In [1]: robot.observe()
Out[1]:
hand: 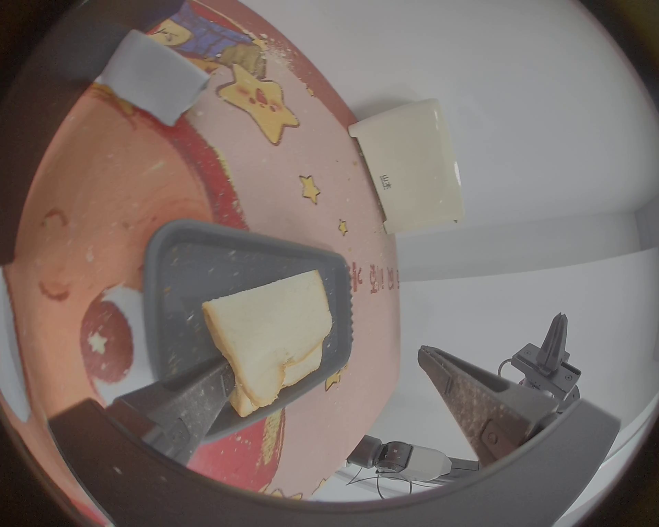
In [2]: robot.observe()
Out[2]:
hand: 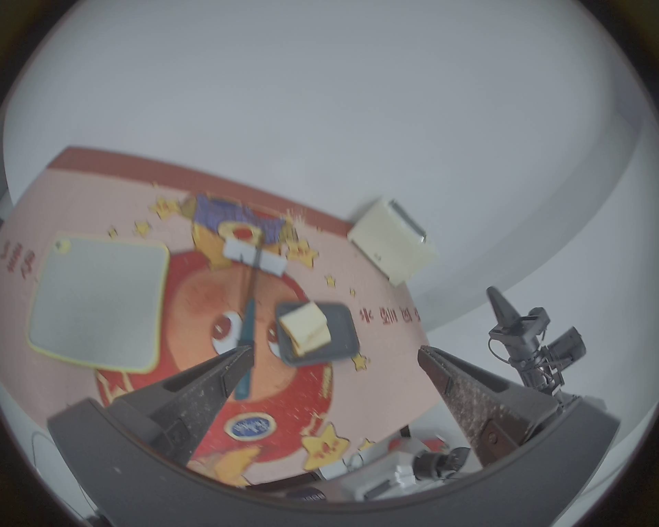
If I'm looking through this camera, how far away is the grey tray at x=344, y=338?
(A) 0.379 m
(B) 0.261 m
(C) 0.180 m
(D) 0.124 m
A
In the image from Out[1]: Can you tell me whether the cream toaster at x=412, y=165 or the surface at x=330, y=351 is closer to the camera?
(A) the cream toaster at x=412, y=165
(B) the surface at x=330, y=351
B
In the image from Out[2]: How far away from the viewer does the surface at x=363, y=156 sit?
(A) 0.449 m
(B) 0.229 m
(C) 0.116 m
A
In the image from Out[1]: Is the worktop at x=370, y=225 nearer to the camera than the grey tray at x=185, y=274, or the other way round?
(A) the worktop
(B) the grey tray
B
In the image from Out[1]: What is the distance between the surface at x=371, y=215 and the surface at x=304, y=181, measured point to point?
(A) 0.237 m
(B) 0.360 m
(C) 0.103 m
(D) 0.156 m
D
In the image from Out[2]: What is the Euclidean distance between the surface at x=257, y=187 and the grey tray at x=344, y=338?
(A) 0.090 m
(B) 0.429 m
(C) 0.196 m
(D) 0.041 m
B
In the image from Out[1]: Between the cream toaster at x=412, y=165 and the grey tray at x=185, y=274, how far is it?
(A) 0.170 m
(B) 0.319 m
B
